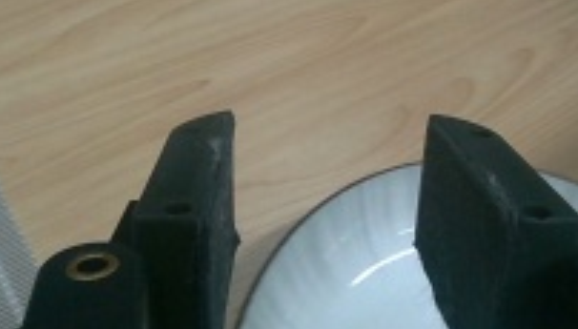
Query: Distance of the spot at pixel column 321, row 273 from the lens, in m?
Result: 0.204 metres
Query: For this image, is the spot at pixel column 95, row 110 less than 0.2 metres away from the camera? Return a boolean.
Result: false
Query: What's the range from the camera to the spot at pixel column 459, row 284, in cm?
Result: 9.0 centimetres
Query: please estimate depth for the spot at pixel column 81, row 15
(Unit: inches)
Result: 12.0 inches
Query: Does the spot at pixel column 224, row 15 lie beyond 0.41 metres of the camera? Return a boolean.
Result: false
